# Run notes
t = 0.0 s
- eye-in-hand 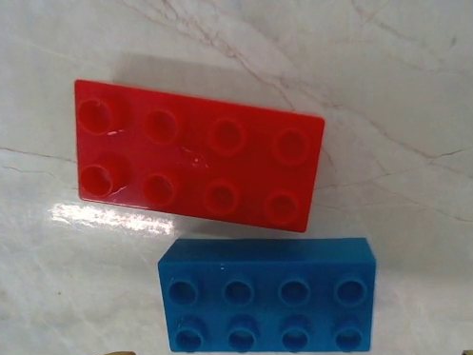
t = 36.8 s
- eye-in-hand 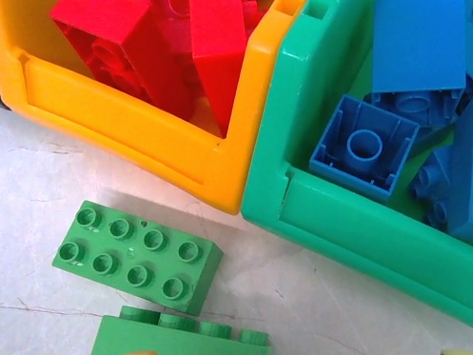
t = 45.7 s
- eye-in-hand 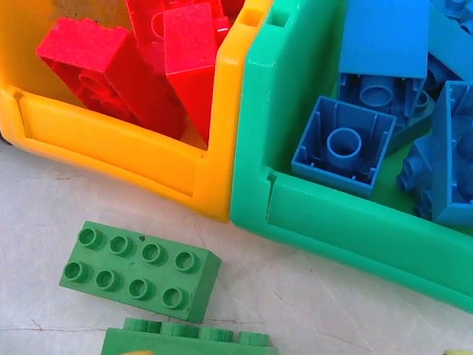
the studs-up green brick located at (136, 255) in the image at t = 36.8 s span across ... 3.1 centimetres
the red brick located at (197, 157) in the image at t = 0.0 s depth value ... 9.7 centimetres
